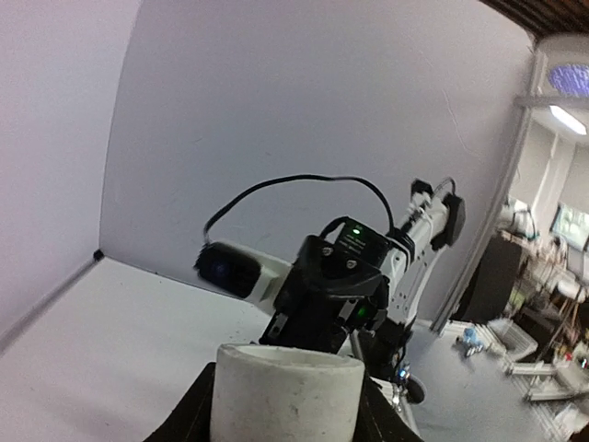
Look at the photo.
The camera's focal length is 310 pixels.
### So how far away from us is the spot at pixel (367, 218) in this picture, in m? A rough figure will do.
Close to 0.78 m.

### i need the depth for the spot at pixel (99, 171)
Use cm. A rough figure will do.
Depth: 72 cm.

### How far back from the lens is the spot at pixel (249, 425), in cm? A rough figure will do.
Depth: 6 cm.

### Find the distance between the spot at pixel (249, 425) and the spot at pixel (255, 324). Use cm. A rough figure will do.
It's about 71 cm.

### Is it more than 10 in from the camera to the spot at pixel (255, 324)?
yes

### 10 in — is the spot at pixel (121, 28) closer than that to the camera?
no

